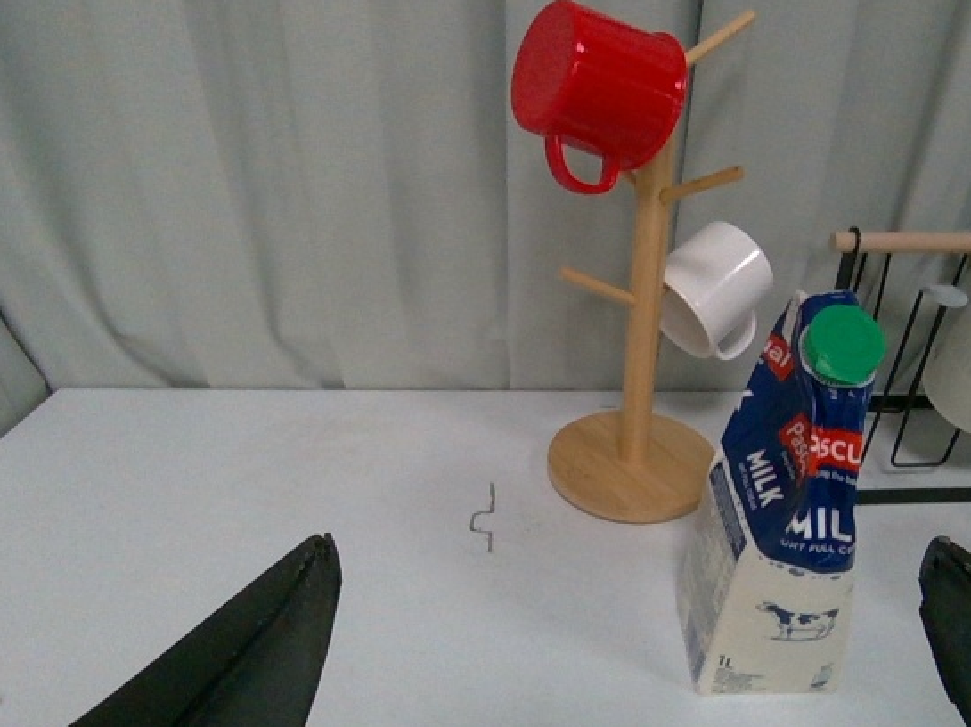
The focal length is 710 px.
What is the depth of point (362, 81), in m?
0.444
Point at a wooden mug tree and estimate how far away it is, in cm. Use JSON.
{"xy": [629, 465], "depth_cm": 50.9}
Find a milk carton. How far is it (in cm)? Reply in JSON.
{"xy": [768, 563], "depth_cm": 29.7}
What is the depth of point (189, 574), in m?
0.435
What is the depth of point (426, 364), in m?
0.594
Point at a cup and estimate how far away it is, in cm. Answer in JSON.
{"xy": [717, 275], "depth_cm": 44.7}
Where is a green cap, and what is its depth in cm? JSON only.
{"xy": [843, 344], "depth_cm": 26.5}
